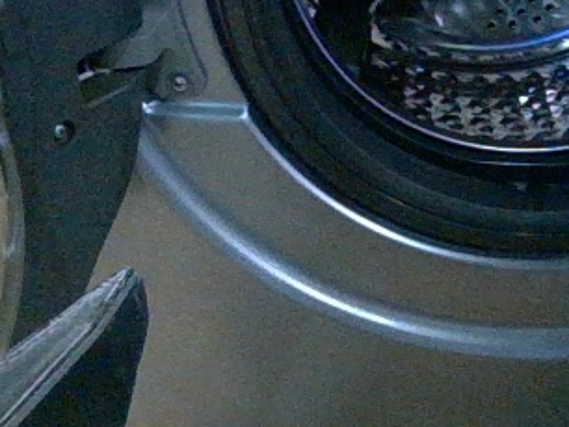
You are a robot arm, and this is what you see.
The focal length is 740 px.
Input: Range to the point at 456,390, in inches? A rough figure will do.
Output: 21 in
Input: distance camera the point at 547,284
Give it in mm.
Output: 476 mm
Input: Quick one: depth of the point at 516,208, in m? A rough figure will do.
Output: 0.47 m
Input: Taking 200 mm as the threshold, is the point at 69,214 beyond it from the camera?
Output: yes
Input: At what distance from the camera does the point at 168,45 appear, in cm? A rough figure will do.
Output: 40 cm
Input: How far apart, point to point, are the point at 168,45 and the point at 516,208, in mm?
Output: 239 mm
